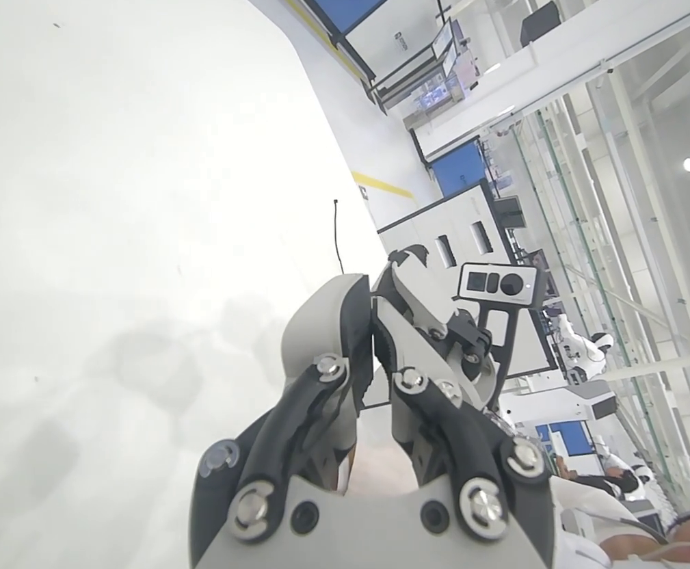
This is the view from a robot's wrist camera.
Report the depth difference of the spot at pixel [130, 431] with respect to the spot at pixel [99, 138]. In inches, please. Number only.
-1.5

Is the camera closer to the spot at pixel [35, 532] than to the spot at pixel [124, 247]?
Yes

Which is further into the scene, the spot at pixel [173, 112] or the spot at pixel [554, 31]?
spot at pixel [554, 31]

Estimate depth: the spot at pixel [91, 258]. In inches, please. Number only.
7.3

